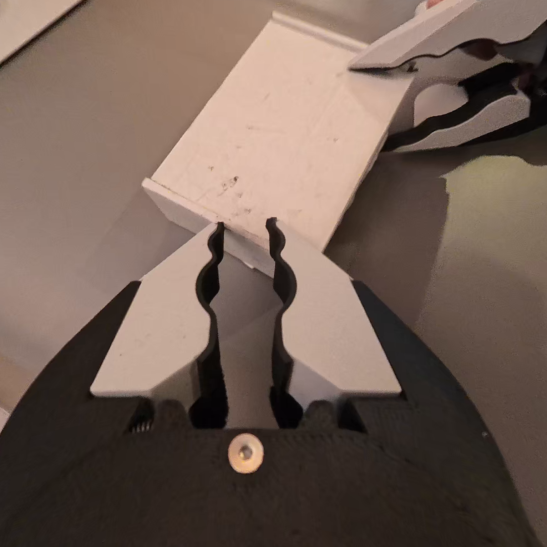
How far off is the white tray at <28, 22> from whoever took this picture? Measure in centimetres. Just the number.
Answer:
22.9
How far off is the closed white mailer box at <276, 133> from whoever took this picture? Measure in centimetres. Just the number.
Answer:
16.6
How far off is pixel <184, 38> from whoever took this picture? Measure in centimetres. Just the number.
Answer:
25.1
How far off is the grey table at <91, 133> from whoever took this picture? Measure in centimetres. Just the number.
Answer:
21.4
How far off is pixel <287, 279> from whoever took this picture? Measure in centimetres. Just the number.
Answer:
10.1
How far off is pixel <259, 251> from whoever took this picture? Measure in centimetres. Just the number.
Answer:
15.8
